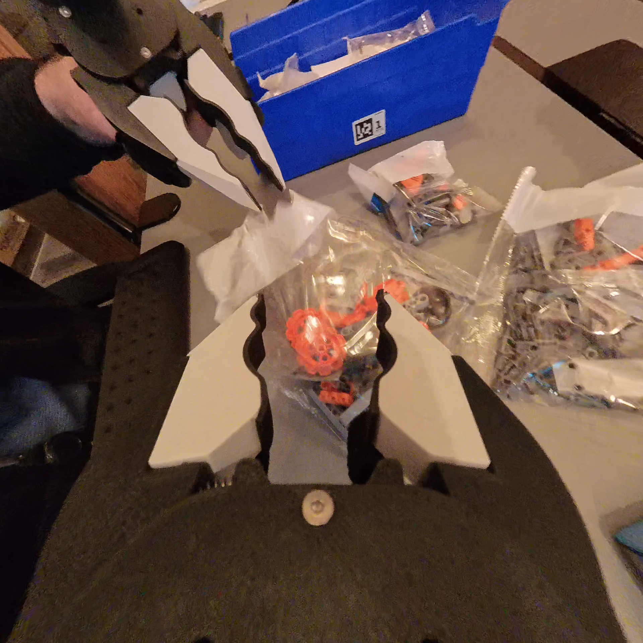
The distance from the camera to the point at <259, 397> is 7.5 cm.
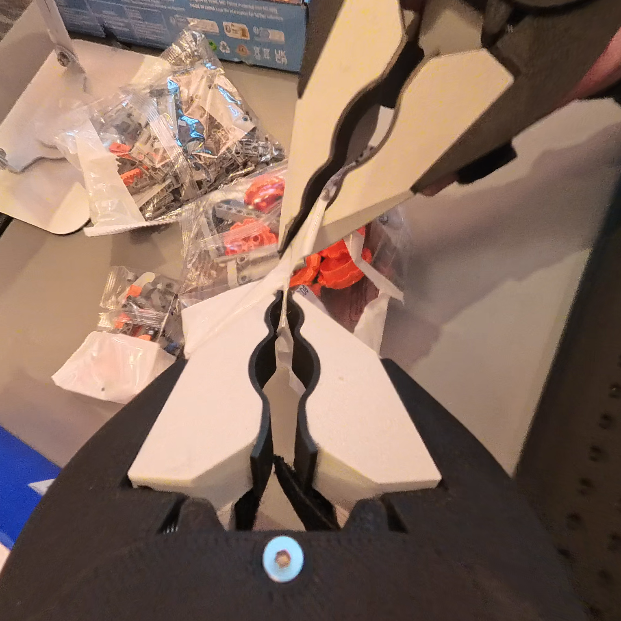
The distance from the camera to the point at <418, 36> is 13.2 cm.
